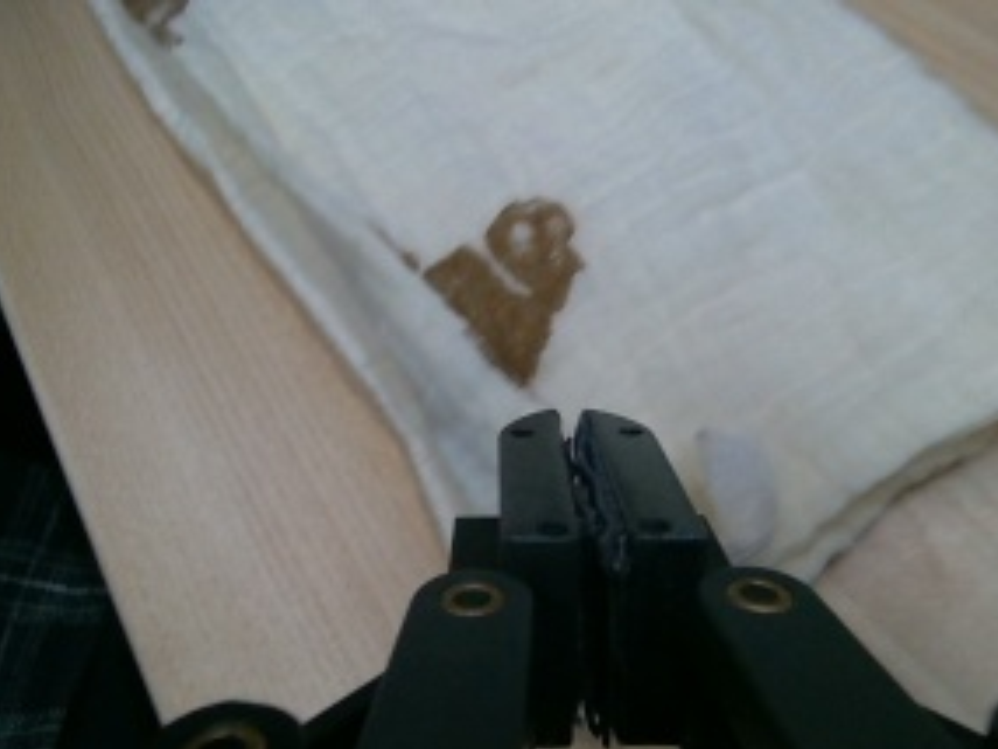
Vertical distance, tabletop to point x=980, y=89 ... 0 cm
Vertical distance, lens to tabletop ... 13 cm
